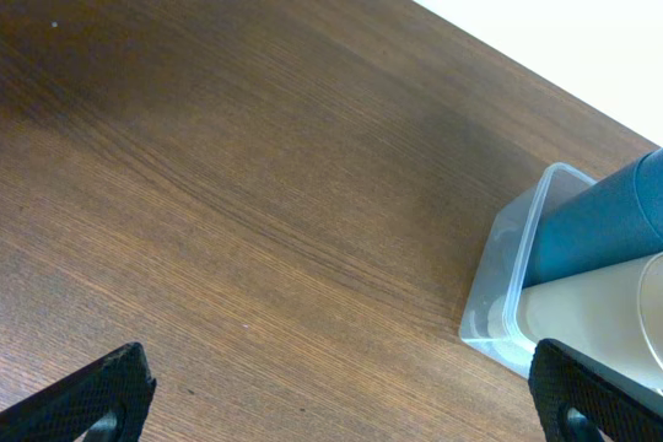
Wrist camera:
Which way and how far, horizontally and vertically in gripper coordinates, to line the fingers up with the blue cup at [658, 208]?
21.3 cm to the right and 3.7 cm down
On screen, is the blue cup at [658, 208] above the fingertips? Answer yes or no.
yes
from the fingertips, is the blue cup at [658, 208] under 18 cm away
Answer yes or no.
no
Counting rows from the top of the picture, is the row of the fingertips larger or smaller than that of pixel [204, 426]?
smaller
